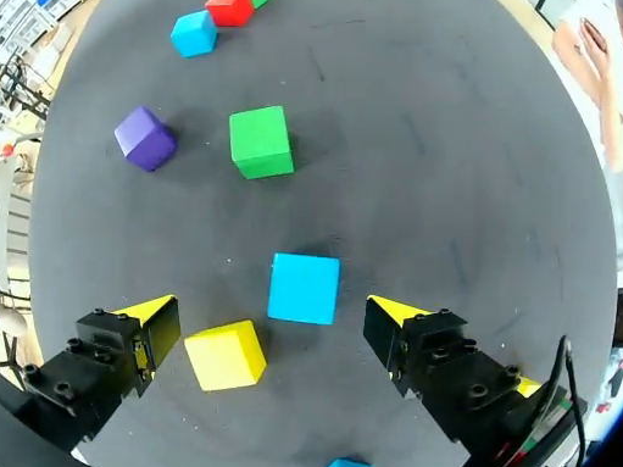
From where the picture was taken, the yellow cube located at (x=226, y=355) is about 107 millimeters away.
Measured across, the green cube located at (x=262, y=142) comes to 31 millimeters.
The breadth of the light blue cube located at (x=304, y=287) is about 31 millimeters.
